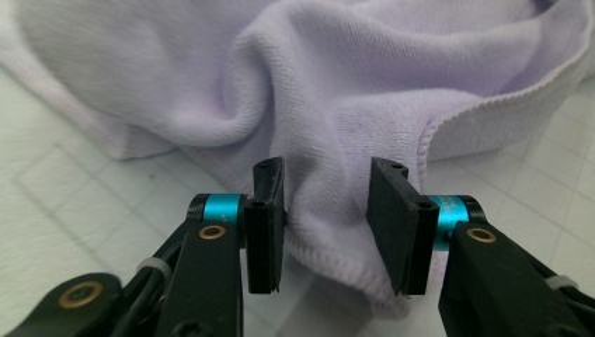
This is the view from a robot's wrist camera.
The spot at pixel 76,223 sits 4.5 in from the camera.
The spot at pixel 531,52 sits 5.6 in from the camera.
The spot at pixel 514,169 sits 5.4 in from the camera.
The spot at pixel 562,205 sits 5.1 in from the camera.
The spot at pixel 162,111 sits 4.0 in from the camera.
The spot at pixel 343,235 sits 3.8 in from the camera.
